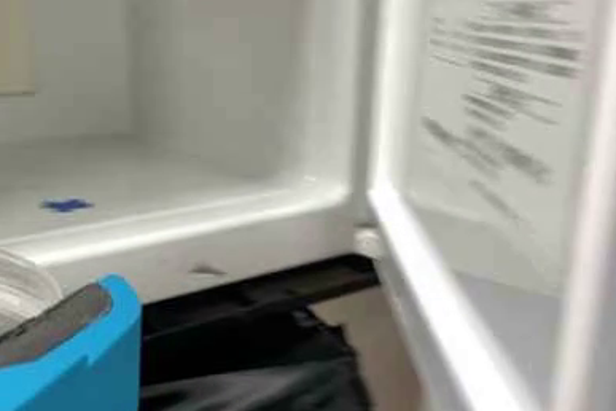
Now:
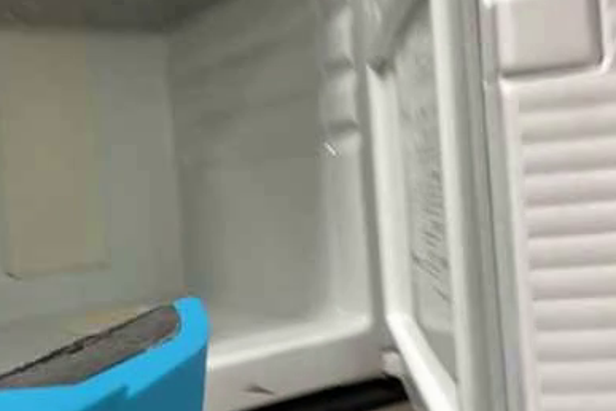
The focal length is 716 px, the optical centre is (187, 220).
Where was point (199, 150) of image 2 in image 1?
out of view
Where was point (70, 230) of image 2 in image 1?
out of view
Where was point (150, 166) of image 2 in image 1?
out of view
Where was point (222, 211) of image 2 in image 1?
[177, 36]
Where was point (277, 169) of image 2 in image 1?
out of view
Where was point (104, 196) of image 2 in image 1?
[30, 6]
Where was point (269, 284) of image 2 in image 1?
[228, 133]
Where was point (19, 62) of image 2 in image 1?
out of view
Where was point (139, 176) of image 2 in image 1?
out of view
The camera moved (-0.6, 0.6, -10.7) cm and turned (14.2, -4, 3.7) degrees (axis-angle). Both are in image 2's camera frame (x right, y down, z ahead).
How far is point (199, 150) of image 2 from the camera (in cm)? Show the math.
Match in image 1: out of view, so can't triangulate
Depth ≈ 66.7 cm
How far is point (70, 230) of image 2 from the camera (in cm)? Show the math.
Match in image 1: out of view, so can't triangulate
Depth ≈ 66.9 cm
